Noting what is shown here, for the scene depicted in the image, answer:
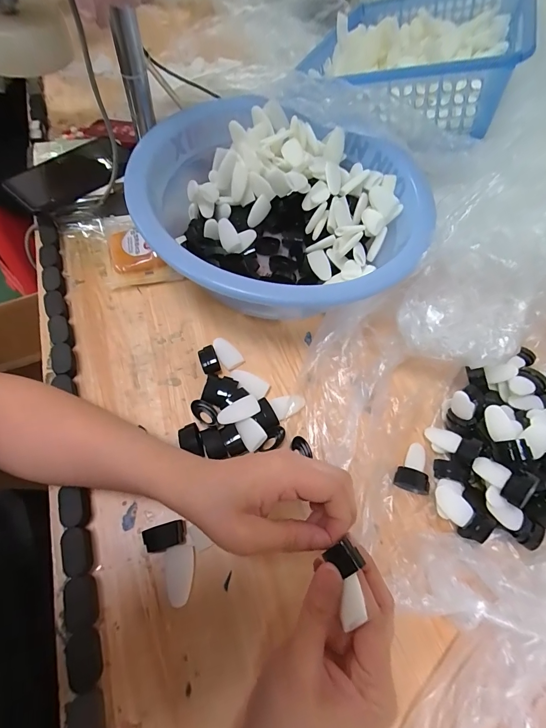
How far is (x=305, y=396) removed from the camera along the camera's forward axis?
1.252ft

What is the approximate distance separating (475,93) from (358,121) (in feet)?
0.465

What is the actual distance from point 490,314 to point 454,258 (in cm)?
8.1

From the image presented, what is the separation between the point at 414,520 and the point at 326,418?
129mm

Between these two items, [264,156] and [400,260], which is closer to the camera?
[400,260]

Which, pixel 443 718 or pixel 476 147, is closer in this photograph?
pixel 443 718

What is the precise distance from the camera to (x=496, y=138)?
1.484 ft

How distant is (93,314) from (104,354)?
0.061 meters

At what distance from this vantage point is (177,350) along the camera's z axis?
0.401 metres

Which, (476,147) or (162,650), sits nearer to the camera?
(162,650)

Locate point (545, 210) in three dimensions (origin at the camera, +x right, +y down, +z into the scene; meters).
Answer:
(0.338, -0.190, 0.424)

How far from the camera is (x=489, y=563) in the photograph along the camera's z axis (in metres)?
0.282

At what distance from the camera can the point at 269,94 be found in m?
0.468

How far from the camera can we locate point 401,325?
0.363 metres

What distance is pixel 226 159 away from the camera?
1.526ft

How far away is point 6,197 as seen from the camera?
2.252 feet

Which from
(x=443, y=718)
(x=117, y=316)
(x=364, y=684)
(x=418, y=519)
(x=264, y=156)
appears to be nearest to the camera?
(x=364, y=684)

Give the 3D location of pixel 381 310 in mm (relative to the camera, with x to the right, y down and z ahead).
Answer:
(131, -65, 414)

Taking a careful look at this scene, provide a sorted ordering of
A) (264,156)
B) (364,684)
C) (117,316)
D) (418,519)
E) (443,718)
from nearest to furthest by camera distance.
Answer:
(364,684) < (443,718) < (418,519) < (117,316) < (264,156)

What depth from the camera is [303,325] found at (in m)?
0.428

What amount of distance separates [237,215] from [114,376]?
0.278 m

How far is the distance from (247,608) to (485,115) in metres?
0.618

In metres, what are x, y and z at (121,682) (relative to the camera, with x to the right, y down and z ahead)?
(-0.115, 0.242, 0.261)
